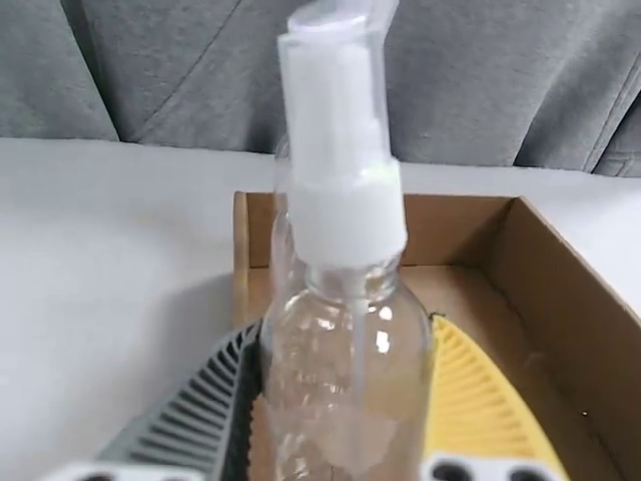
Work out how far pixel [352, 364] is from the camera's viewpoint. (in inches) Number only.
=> 3.6
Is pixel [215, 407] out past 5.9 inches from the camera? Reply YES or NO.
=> NO.
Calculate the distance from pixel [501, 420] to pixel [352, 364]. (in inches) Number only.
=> 1.1
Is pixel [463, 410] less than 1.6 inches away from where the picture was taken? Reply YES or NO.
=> NO.
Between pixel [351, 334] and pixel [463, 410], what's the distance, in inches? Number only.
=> 1.0
